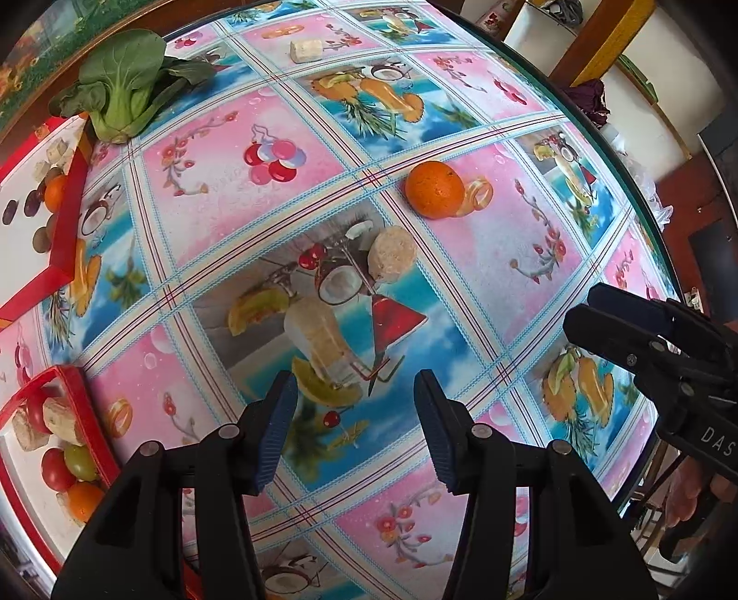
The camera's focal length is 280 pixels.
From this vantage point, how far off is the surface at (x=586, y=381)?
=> Approximately 16.2 cm
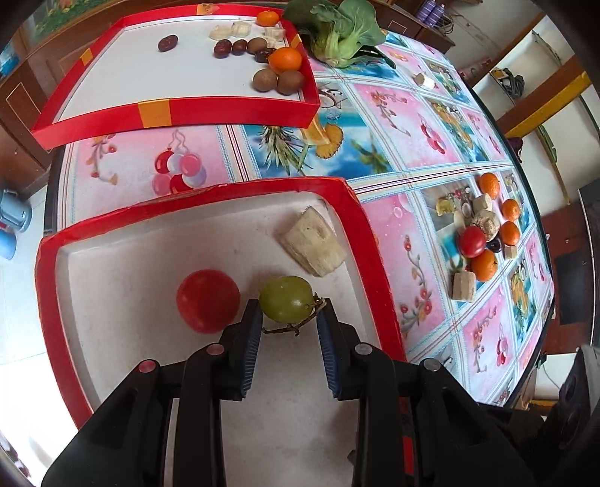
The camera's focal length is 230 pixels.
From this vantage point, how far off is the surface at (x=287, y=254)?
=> Approximately 14.5 cm
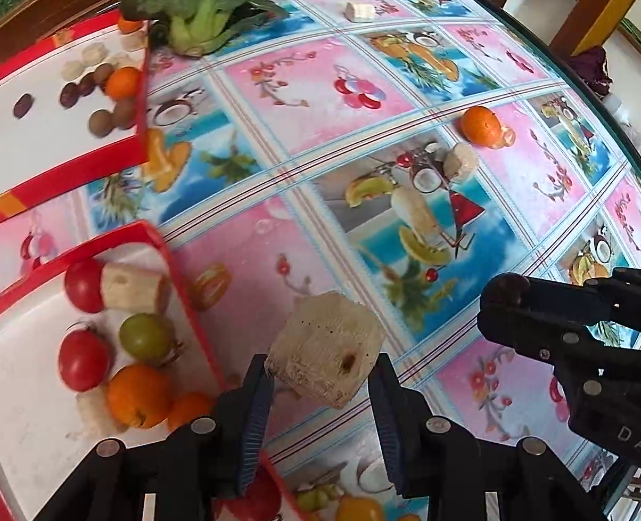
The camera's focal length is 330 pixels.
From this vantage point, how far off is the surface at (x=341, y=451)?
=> Approximately 16.3 cm
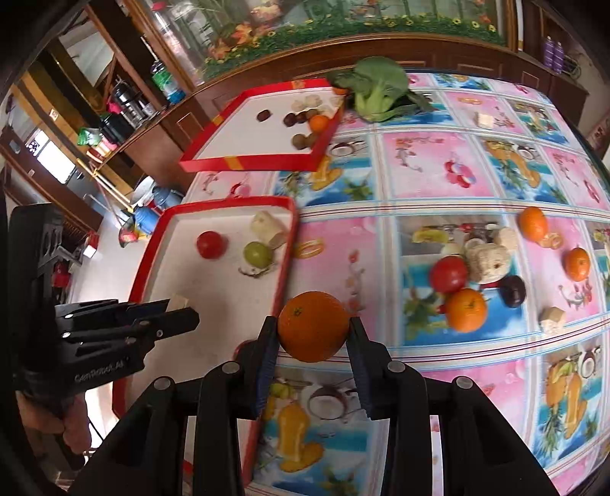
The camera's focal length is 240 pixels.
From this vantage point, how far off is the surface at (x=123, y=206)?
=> Approximately 151.9 cm
